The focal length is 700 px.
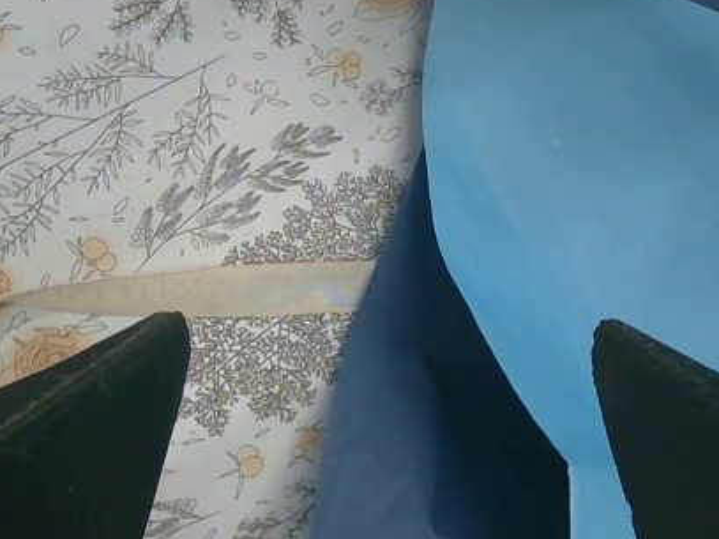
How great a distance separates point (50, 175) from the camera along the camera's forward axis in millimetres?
298

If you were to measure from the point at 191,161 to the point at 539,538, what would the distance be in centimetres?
24.6

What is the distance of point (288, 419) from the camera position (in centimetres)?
33.0

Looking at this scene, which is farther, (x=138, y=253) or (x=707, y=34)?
(x=707, y=34)

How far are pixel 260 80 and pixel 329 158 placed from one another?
48 millimetres

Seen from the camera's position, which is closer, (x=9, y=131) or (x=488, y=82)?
(x=9, y=131)

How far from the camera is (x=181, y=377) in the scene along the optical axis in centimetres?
15.1

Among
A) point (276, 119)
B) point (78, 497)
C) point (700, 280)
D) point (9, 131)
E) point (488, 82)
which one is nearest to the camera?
point (78, 497)

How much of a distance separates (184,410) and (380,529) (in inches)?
4.06

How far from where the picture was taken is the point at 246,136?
321 millimetres

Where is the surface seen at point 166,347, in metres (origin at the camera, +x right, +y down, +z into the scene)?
(-0.038, 0.015, 0.140)

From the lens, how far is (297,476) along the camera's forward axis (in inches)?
13.07

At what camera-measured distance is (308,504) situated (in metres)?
0.334

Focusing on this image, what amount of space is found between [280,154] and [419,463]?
0.159m

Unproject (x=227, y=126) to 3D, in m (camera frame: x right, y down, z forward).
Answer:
(-0.060, -0.066, 0.319)

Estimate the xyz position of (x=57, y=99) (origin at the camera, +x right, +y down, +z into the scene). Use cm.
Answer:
(-12.8, -7.2, 29.8)

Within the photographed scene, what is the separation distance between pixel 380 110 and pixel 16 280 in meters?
0.180

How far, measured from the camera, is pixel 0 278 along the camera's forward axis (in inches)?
11.57

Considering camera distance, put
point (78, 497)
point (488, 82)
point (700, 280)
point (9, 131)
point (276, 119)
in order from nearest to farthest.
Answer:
point (78, 497)
point (9, 131)
point (276, 119)
point (488, 82)
point (700, 280)

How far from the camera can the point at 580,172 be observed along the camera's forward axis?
362 mm

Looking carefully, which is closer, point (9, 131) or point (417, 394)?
point (9, 131)

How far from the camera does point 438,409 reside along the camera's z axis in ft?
1.101

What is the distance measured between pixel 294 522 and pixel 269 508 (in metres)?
0.014
